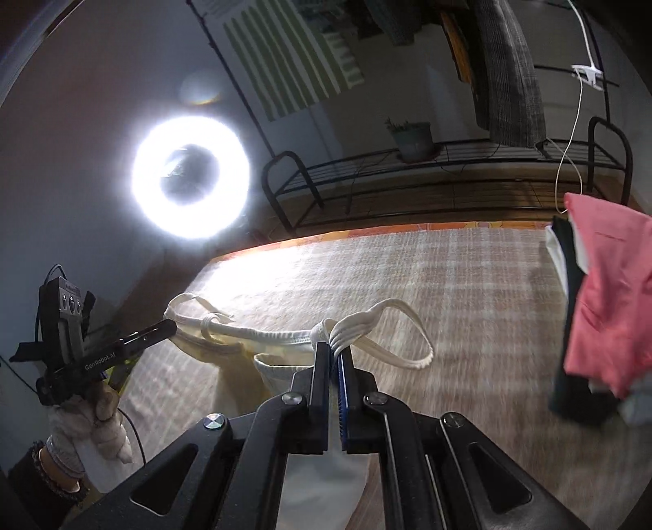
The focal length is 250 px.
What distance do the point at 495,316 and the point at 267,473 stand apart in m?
0.250

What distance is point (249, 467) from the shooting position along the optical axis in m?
0.048

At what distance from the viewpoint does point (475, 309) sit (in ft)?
0.760

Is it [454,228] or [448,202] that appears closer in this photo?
[454,228]

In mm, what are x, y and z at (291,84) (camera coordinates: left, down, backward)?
(134, -730, -705)

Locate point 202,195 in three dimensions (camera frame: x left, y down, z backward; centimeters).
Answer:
(28.0, -19.5, -48.7)

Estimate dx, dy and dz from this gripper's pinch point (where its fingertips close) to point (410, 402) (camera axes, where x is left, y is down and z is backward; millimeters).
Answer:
(-72, 70, -68)

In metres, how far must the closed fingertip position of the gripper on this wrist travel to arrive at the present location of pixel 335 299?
0.201

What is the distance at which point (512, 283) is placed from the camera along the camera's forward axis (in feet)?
0.749

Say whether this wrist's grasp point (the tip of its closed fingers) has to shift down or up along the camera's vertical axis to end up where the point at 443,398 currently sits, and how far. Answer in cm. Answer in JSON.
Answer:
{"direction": "down", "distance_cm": 6.5}

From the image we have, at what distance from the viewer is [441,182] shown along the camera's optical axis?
3.224 ft

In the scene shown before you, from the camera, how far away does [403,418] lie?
0.067m

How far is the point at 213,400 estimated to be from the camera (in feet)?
0.935

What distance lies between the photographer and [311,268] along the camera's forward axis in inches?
15.85

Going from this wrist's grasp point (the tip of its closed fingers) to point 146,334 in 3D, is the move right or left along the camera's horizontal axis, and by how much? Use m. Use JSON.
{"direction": "left", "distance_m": 0.184}

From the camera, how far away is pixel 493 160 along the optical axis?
1.992ft

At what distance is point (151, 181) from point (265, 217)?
111.2 centimetres

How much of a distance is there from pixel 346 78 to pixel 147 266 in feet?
8.172

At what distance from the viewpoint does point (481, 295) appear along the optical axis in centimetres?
23.9

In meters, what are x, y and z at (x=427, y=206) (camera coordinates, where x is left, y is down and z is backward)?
(-0.405, -0.308, -0.930)

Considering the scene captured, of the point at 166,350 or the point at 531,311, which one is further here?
the point at 166,350

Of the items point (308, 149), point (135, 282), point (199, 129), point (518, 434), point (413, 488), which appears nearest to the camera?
point (413, 488)

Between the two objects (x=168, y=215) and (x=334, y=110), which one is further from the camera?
(x=334, y=110)

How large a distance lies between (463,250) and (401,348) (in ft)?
0.520

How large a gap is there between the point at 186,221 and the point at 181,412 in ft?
1.353

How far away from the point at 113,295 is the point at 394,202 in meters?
2.524

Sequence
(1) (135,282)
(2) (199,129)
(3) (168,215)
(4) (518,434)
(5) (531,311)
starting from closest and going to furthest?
(4) (518,434), (5) (531,311), (2) (199,129), (3) (168,215), (1) (135,282)
